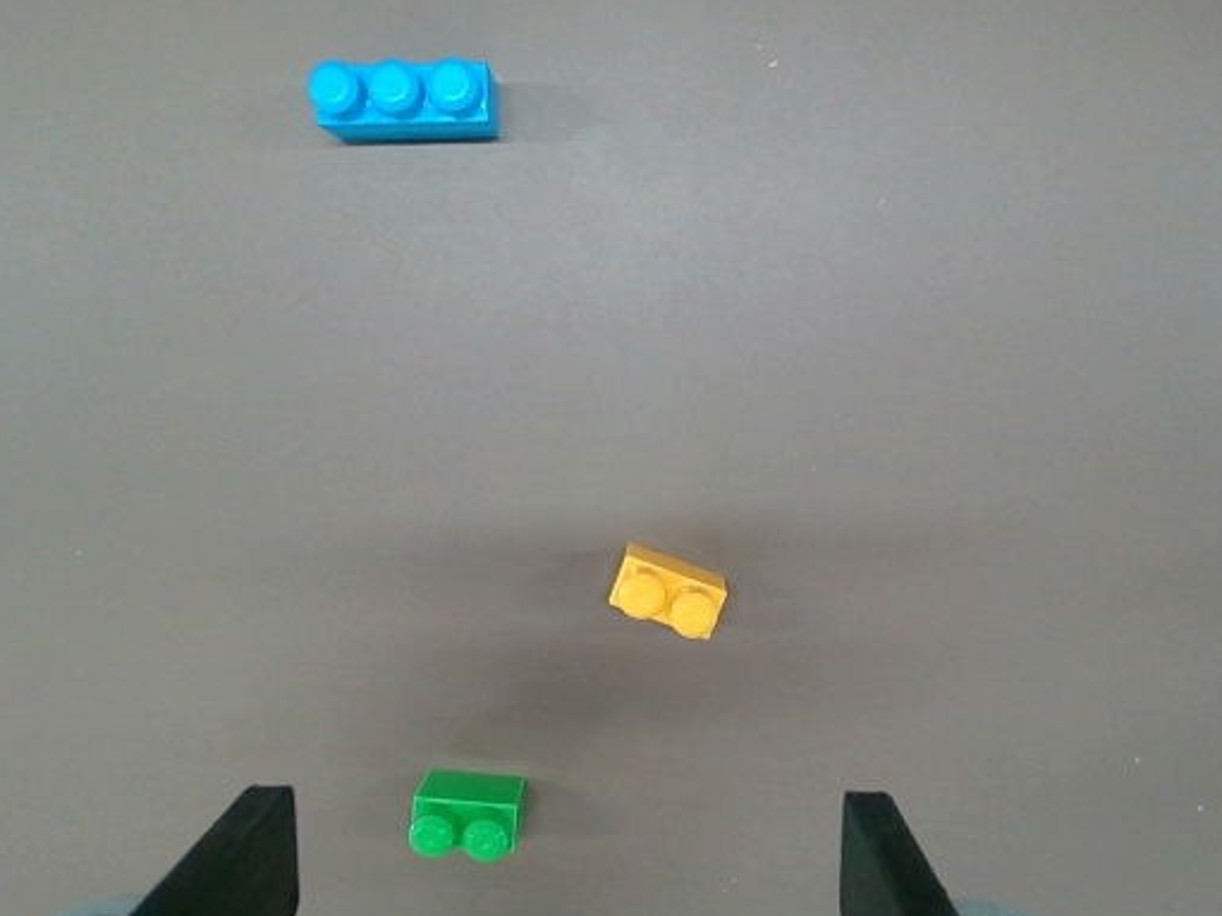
(1) Length of the straight line joining the blue brick at (388, 99) and the green brick at (462, 809) in cm? Roughly is fine. Just the number.
Solution: 40
(2) What's the distance from my viewpoint to the green brick at (462, 809) in cm? Roughly is fine. Just the number.
Solution: 55
(3) need width of the green brick at (462, 809)
Give it in cm. Roughly is fine. Just the number.
Solution: 6
